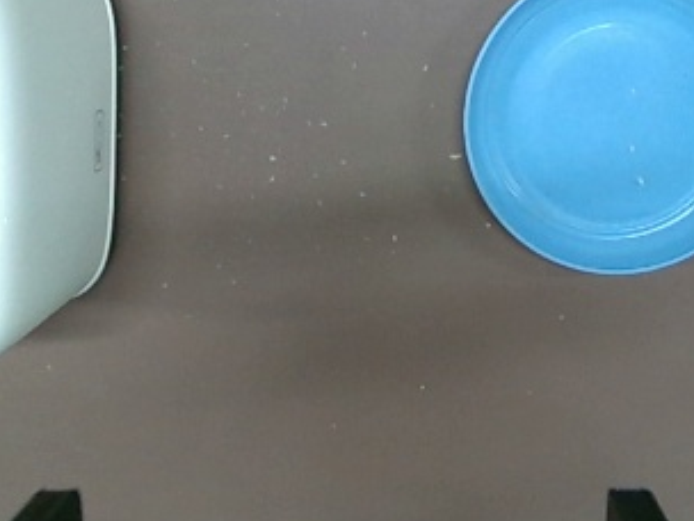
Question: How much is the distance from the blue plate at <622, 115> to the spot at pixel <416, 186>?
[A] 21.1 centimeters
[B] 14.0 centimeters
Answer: [B] 14.0 centimeters

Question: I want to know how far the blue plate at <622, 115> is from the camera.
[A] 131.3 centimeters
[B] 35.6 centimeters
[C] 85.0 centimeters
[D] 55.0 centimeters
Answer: [D] 55.0 centimeters

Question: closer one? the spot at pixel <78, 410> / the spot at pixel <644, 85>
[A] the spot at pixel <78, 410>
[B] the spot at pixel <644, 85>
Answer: [B] the spot at pixel <644, 85>

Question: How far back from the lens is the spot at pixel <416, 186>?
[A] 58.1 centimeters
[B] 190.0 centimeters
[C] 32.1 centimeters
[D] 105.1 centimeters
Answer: [A] 58.1 centimeters

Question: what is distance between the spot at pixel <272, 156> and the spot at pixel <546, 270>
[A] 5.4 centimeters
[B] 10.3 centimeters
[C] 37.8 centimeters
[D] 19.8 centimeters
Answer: [D] 19.8 centimeters

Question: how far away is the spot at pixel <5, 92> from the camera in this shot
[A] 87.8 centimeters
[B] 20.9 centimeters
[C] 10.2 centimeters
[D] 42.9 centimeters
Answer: [D] 42.9 centimeters

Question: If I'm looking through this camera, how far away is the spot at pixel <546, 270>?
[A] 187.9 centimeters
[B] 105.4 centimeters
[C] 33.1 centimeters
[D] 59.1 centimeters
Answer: [D] 59.1 centimeters

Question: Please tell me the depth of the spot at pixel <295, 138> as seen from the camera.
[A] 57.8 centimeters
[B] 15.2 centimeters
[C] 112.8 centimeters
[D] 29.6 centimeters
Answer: [A] 57.8 centimeters

